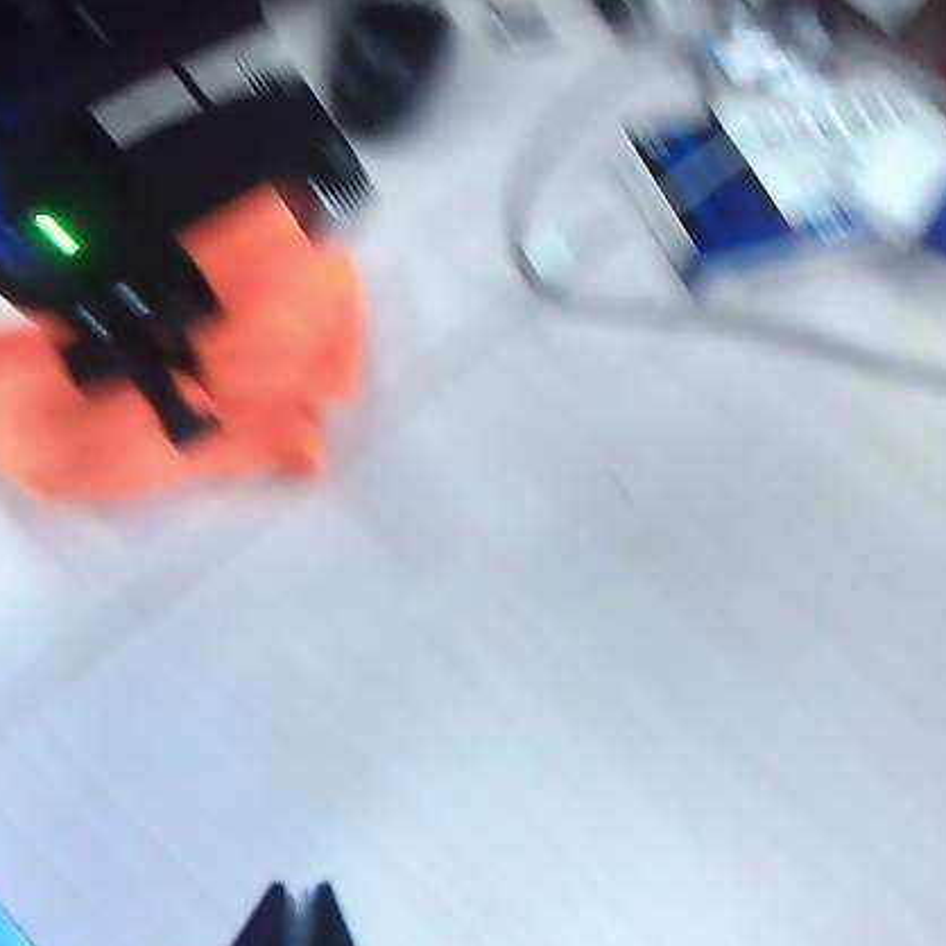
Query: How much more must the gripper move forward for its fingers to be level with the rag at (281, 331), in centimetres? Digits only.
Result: 31.1
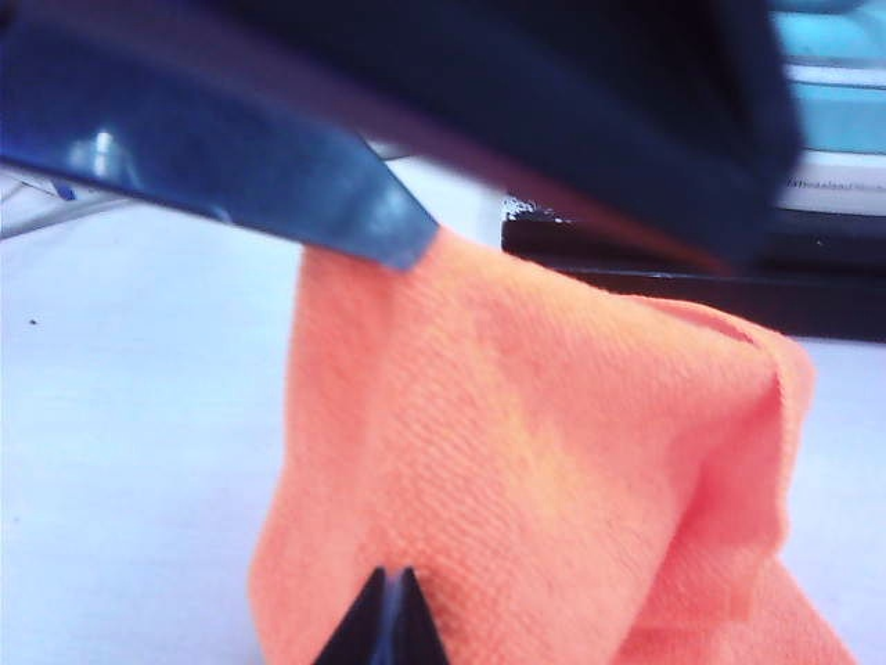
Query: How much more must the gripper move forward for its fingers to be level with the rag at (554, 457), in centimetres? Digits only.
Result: 3.8
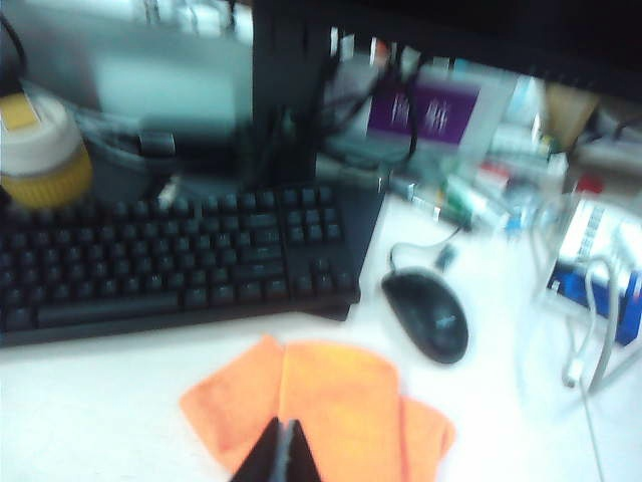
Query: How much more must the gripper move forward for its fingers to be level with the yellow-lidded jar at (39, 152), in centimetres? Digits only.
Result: 33.3
